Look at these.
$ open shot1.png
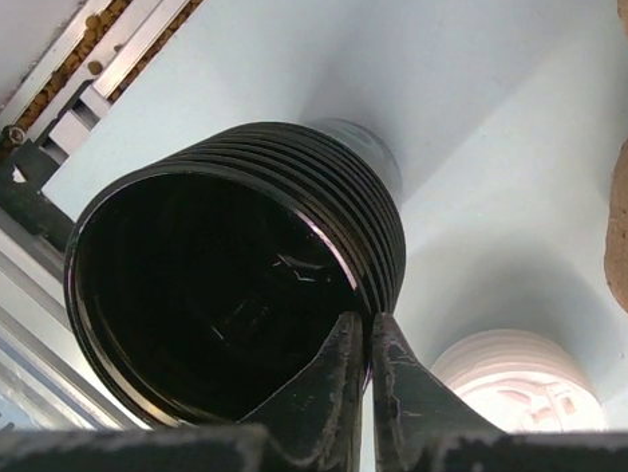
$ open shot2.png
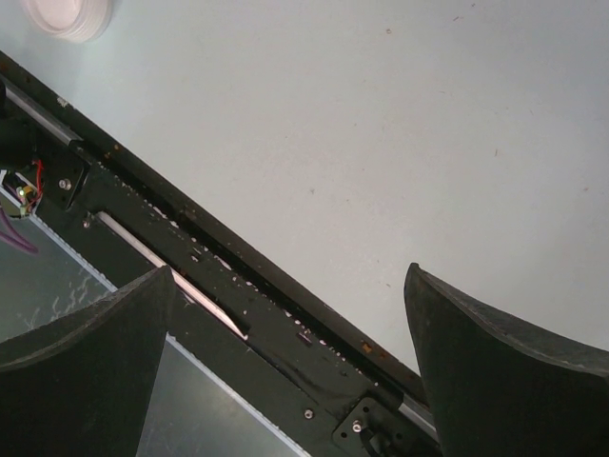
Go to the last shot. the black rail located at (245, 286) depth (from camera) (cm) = 45
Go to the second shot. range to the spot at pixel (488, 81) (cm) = 35
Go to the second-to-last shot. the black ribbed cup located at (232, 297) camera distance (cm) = 20
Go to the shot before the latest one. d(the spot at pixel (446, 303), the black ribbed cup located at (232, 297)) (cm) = 15
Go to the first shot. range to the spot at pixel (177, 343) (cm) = 18
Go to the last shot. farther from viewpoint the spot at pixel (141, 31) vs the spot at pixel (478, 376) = spot at pixel (141, 31)
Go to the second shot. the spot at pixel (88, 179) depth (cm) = 49
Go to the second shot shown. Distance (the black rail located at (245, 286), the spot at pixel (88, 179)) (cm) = 24
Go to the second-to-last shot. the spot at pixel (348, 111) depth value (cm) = 28
